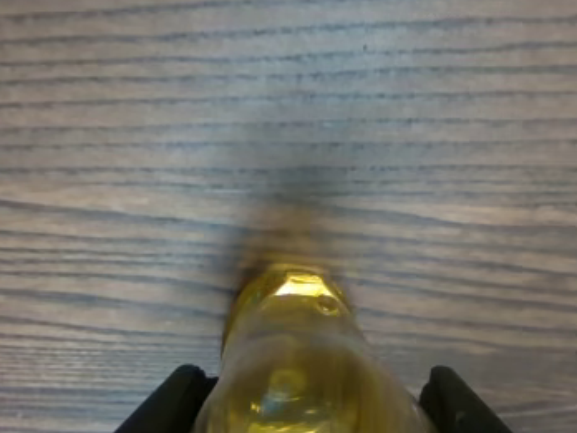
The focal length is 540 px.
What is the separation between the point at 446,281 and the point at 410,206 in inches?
1.20

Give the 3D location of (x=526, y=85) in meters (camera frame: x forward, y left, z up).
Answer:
(0.189, -0.086, 0.047)

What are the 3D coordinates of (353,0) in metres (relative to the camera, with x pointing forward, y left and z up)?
(0.186, -0.023, 0.076)

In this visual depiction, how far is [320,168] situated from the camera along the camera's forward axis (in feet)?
0.63

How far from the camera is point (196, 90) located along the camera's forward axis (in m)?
0.19

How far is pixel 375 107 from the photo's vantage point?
0.621ft

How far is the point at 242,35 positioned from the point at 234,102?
2.3cm

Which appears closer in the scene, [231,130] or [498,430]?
[498,430]

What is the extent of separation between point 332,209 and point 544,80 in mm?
90

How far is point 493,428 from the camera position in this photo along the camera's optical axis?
0.07 meters

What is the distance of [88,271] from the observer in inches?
7.59

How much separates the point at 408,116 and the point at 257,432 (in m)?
0.14

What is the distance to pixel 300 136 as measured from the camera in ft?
0.62

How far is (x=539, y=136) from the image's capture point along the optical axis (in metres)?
0.19

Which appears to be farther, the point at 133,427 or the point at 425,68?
the point at 425,68

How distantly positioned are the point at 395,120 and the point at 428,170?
0.070 feet

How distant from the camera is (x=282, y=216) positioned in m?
0.19

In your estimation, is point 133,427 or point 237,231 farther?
point 237,231

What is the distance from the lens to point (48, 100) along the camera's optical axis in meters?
0.19

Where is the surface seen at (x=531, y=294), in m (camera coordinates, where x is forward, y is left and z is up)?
(0.195, -0.090, -0.029)

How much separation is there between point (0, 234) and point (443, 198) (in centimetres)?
15.7
